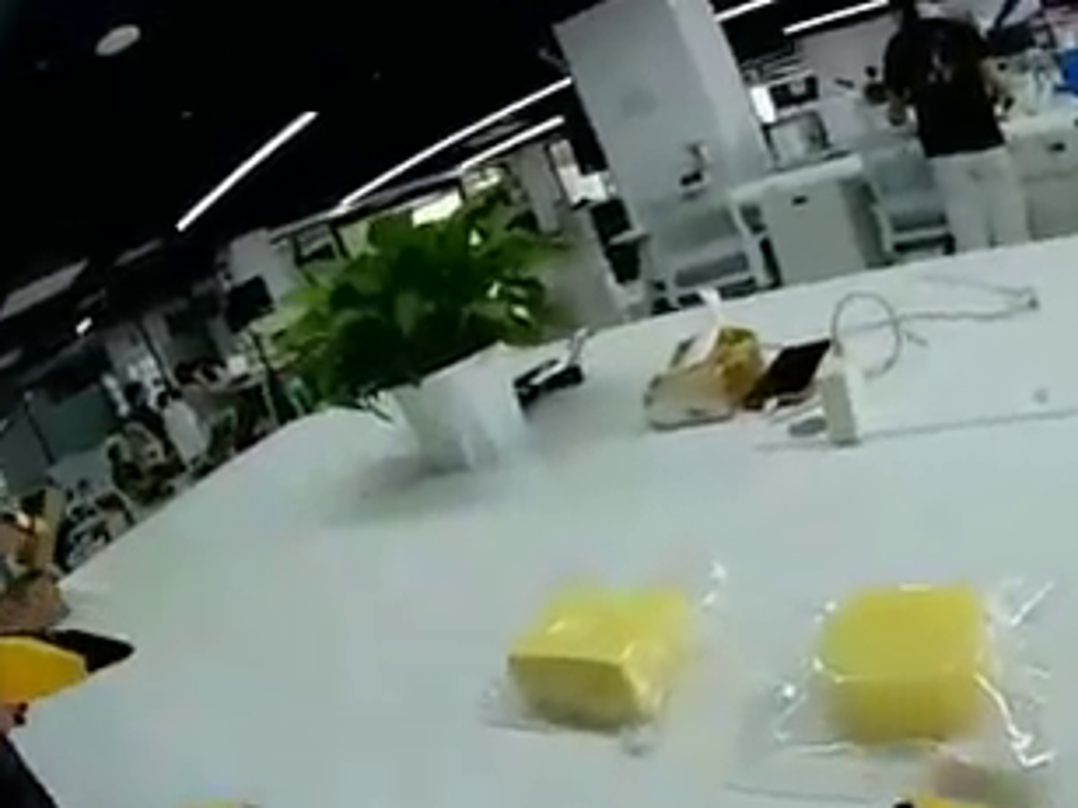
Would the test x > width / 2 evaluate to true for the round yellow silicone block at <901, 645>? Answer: yes
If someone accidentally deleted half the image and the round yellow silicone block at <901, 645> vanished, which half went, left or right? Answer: right
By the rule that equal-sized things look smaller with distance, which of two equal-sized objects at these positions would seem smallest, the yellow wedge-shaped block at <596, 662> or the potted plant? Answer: the potted plant
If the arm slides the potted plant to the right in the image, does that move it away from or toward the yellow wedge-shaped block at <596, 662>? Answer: toward
